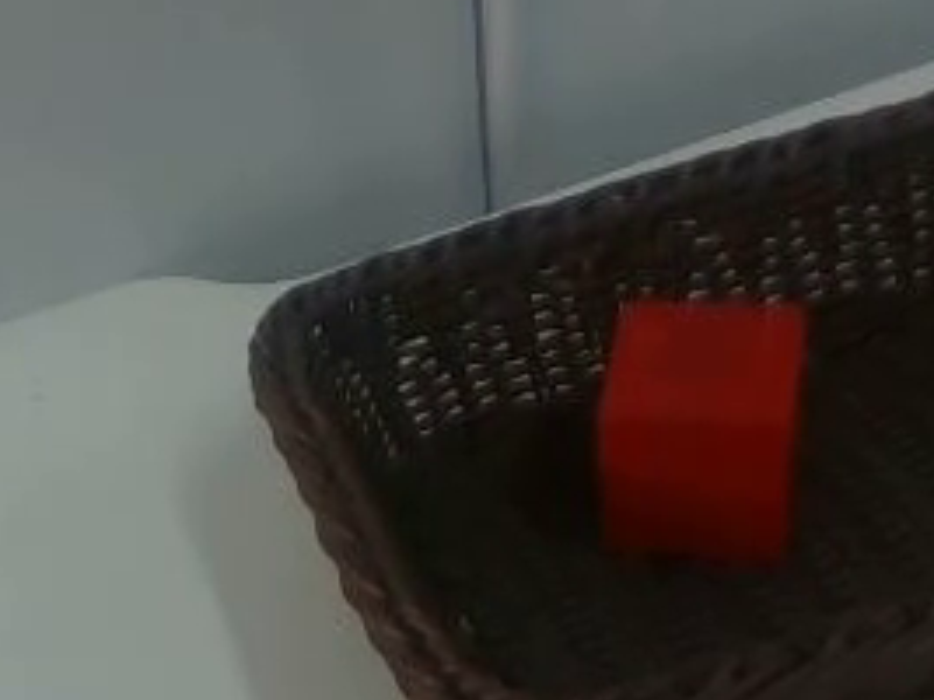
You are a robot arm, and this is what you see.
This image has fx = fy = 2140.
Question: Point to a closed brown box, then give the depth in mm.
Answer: No closed brown box visible

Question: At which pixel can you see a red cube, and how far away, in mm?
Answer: (x=697, y=425), 553 mm

